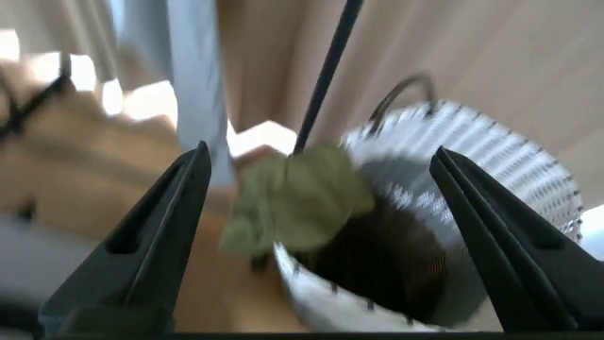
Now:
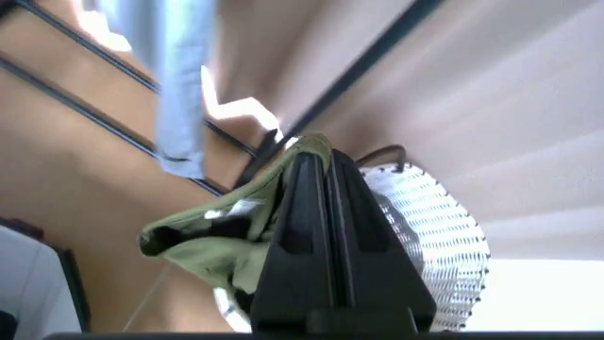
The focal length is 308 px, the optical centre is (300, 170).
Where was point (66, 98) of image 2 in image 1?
[98, 167]
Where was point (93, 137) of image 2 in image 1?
[128, 195]
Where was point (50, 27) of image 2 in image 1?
[77, 112]
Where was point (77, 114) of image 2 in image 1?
[110, 178]
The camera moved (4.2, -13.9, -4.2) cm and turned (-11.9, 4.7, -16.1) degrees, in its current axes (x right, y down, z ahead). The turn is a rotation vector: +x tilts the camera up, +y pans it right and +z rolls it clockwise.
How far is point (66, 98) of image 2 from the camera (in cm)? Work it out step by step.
Match in image 1: (98, 167)
Lens distortion: small
Corrected for the turn = (98, 167) rotated by (11.9, -4.7, 16.1) degrees = (69, 34)
Disparity in y = 34 − 98 = -64 px
Pixels from centre = 34 − 170 = -136 px
Depth = (focal length × move down − pixels from centre × move ahead) / disparity = (308 × (-13.9) − (-136) × (-4.2)) / (-64) = (-4281.2 − 571.2) / (-64) = -4852.4 / (-64) = 75.8 cm
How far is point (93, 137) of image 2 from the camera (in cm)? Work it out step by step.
Match in image 1: (128, 195)
Lens distortion: small
Corrected for the turn = (128, 195) rotated by (11.9, -4.7, 16.1) degrees = (98, 75)
Disparity in y = 75 − 137 = -62 px
Pixels from centre = 75 − 170 = -95 px
Depth = (focal length × move down − pixels from centre × move ahead) / disparity = (308 × (-13.9) − (-95) × (-4.2)) / (-62) = (-4281.2 − 399) / (-62) = -4680.2 / (-62) = 75.5 cm
